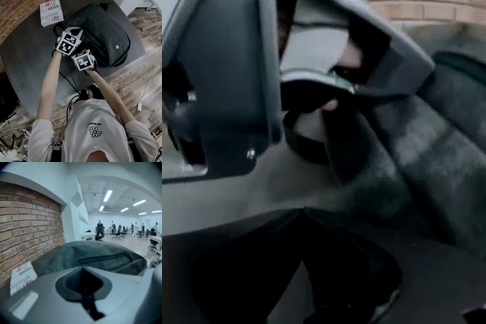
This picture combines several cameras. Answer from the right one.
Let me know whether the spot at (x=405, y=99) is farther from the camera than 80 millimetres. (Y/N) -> Y.
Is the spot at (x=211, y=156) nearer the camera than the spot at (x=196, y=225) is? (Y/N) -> Y.
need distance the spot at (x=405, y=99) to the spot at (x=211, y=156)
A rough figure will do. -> 132 millimetres.
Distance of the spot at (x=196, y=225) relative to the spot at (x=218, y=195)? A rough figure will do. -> 47 millimetres.
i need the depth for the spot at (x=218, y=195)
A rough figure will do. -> 203 millimetres.
